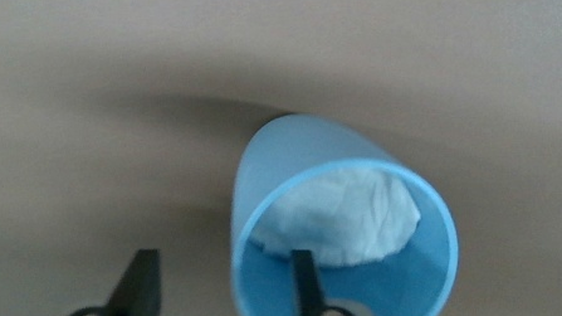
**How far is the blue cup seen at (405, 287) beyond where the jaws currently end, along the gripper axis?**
2.8 centimeters in the pointing direction.

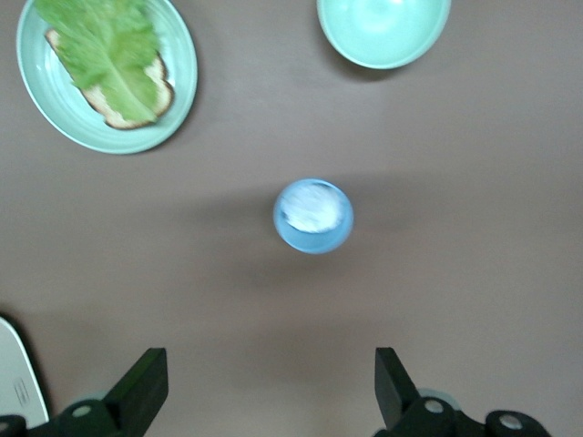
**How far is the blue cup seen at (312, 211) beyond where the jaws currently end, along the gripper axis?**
27.4 centimeters in the pointing direction.

